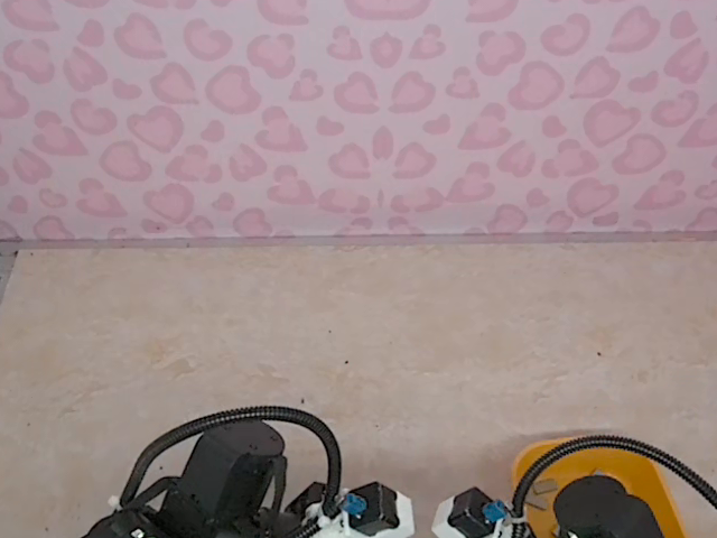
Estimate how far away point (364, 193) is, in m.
1.210
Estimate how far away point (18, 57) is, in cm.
104.0
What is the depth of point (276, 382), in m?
1.083
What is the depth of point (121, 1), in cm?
98.6
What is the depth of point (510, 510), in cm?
66.7
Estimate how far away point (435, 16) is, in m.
1.003
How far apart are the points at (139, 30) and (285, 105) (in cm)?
20.2
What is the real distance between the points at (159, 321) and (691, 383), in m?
0.708
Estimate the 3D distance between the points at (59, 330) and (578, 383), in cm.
69.9
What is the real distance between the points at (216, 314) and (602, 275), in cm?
55.0
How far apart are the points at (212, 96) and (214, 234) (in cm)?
24.3
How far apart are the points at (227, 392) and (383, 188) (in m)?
0.370
